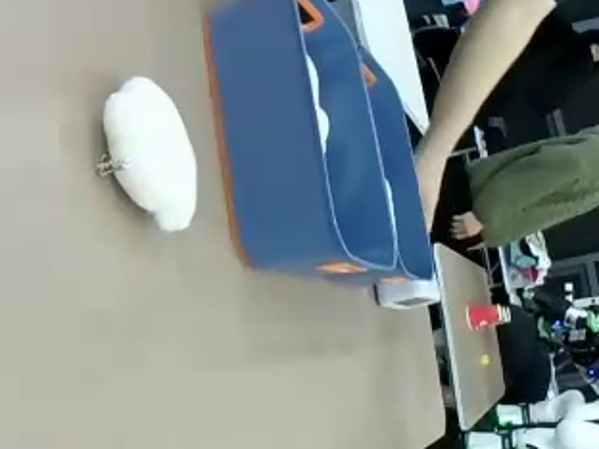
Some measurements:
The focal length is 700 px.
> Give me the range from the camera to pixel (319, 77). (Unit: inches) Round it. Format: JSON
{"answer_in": 30}
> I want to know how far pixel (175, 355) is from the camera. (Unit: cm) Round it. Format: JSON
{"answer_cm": 52}
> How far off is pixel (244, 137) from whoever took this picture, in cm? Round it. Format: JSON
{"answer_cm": 61}
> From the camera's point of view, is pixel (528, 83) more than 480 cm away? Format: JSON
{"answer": false}
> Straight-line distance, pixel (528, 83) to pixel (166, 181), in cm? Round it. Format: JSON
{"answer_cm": 299}
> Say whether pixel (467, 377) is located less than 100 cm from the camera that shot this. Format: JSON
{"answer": false}
